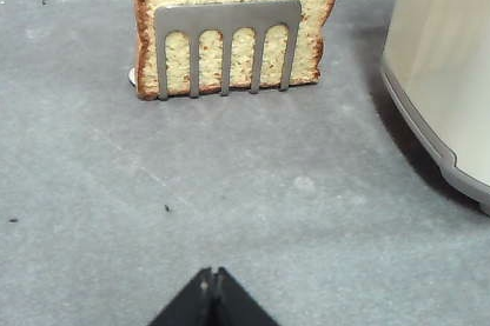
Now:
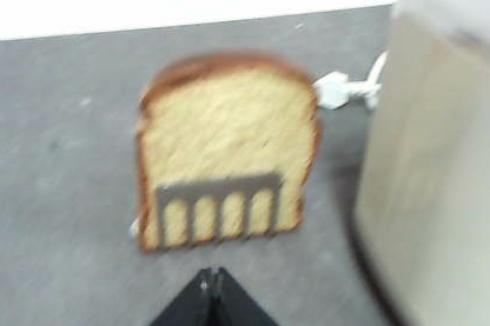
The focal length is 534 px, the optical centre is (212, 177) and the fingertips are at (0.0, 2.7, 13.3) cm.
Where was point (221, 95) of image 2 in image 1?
out of view
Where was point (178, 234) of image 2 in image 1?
[180, 79]
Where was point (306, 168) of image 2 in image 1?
[329, 2]
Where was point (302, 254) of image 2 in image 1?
[319, 107]
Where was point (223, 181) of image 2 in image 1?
[234, 8]
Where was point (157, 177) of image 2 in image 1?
out of view
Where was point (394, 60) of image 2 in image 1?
out of view
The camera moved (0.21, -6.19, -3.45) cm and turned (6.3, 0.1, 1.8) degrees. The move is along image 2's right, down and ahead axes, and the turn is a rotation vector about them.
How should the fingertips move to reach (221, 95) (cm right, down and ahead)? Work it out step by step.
In image 1: out of view, so can't triangulate
Estimated depth ~ 29.0 cm
Right of the camera = (x - centre x) * depth / focal length = (221 - 212) * 29.0 / 534 = 0.5 cm
Down from the camera = (y - centre y) * depth / focal length = (95 - 177) * 29.0 / 534 = -4.5 cm
Offset = (right, down, depth) - fingertips = (0.5, -4.5, 29.0) - (0.0, 2.7, 13.3) = (0.5, -7.2, 15.7) cm
Would closing now pinch that exact spot? no
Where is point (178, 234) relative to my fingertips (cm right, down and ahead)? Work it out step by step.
In image 1: (180, 79)
Lens distortion: small
Corrected for the turn = (180, 79) rotated by (-6.3, -0.1, -1.8) degrees = (177, 140)
Parallax in y = 140 - 234 = -94 px
Pixels from centre = 140 - 177 = -37 px
Depth = (focal length * move down - pixels from centre * move ahead) / parallax = (534 * (-6.19) - (-37) * (-3.45)) / (-94) = (-3305.46 - 127.65) / (-94) = -3433.11 / (-94) = 36.5 cm
Right of the camera = (x - centre x) * depth / focal length = (178 - 212) * 36.5 / 534 = -2.3 cm
Down from the camera = (y - centre y) * depth / focal length = (234 - 177) * 36.5 / 534 = 3.9 cm
Offset = (right, down, depth) - fingertips = (-2.3, 3.9, 36.5) - (0.0, 2.7, 13.3) = (-2.3, 1.2, 23.2) cm
Would closing now pinch that exact spot? no
